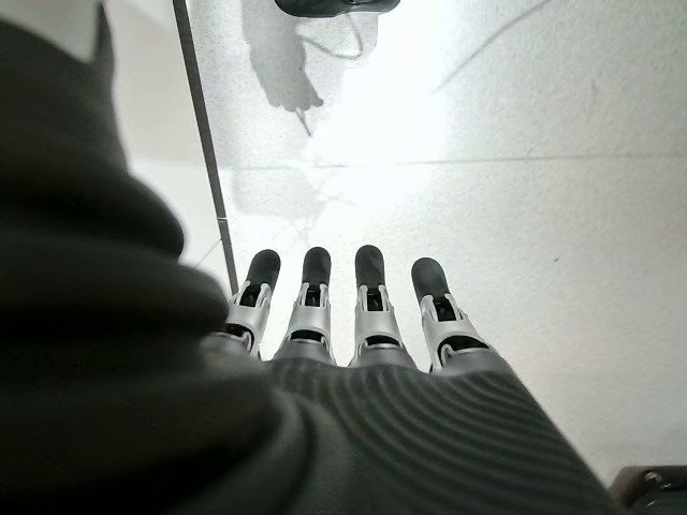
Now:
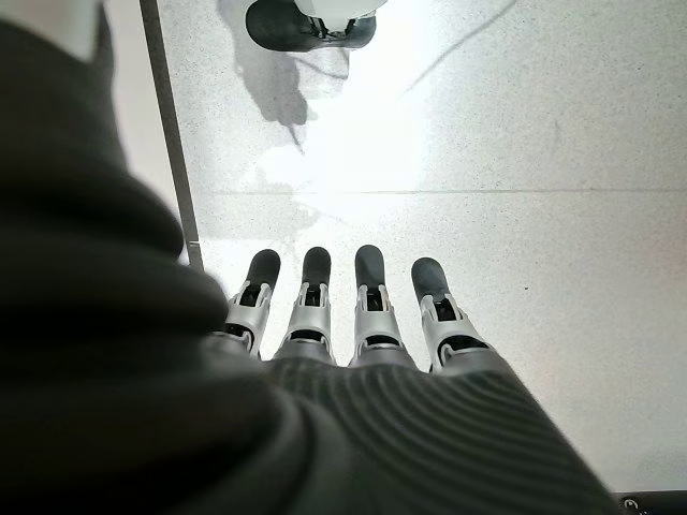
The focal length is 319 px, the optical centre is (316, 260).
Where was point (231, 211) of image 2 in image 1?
[257, 186]
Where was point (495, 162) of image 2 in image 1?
[528, 128]
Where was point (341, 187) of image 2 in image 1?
[367, 158]
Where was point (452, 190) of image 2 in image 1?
[482, 159]
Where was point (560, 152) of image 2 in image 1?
[597, 116]
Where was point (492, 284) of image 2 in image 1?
[520, 256]
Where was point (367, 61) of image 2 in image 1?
[397, 25]
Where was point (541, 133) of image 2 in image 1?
[578, 96]
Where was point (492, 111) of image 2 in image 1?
[526, 73]
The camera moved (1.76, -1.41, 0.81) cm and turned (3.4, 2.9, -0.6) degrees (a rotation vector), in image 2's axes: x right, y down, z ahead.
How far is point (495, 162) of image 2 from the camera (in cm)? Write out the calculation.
Same point in image 1: (528, 128)
Lens distortion: small
With the camera's turn undone = (528, 128) rotated by (-3.4, -2.9, 0.6) degrees = (502, 155)
Parallax in x = 502 - 495 = 7 px, too small to triangulate
Depth ~ 50.0 cm
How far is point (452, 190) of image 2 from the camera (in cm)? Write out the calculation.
Same point in image 1: (482, 159)
Lens distortion: small
With the camera's turn undone = (482, 159) rotated by (-3.4, -2.9, 0.6) degrees = (460, 183)
Parallax in x = 460 - 452 = 8 px, too small to triangulate
Depth ~ 52.7 cm
